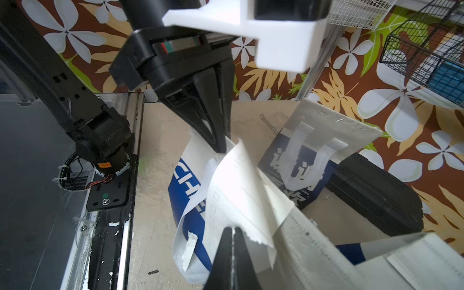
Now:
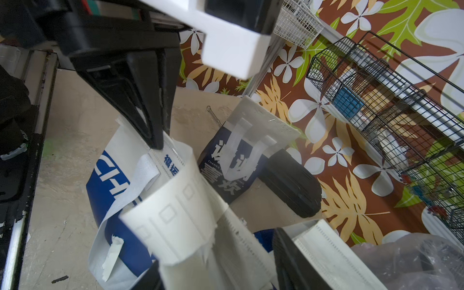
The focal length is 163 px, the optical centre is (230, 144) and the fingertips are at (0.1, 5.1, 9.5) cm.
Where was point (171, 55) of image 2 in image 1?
[226, 67]
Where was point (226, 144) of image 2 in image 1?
[285, 151]
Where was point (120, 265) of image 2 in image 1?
[195, 259]
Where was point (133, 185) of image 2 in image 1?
[203, 186]
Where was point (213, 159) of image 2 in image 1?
[272, 168]
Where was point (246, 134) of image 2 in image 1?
[308, 139]
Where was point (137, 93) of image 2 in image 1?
[202, 106]
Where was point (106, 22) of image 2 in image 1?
[177, 55]
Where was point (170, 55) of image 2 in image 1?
[225, 67]
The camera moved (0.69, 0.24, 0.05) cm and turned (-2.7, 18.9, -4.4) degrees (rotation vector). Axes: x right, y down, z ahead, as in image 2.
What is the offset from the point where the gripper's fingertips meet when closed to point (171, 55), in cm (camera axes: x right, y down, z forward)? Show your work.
In image 1: (226, 67)
Lens distortion: small
With the camera's turn undone = (226, 67) rotated by (2.7, -18.9, 4.4) degrees = (176, 50)
Parallax in x = 176 − 171 = 5 px, too small to triangulate
Estimated depth ≈ 12.4 cm
Right of the camera ≈ -4.5 cm
Down from the camera ≈ -6.3 cm
From the fingertips = (right, down, depth) − fingertips = (-4.5, -6.3, 12.4) − (0.1, 5.1, 9.5) = (-4.6, -11.4, 2.9) cm
Between the fingers? no
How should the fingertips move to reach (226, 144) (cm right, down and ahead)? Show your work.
In image 1: (285, 151)
Lens distortion: small
With the camera's turn undone = (285, 151) rotated by (2.7, -18.9, 4.4) degrees = (229, 145)
Parallax in x = 229 − 226 = 3 px, too small to triangulate
Estimated depth ≈ 33.7 cm
Right of the camera ≈ -1.0 cm
Down from the camera ≈ 0.0 cm
From the fingertips = (right, down, depth) − fingertips = (-1.0, 0.0, 33.7) − (0.1, 5.1, 9.5) = (-1.1, -5.1, 24.2) cm
Between the fingers? no
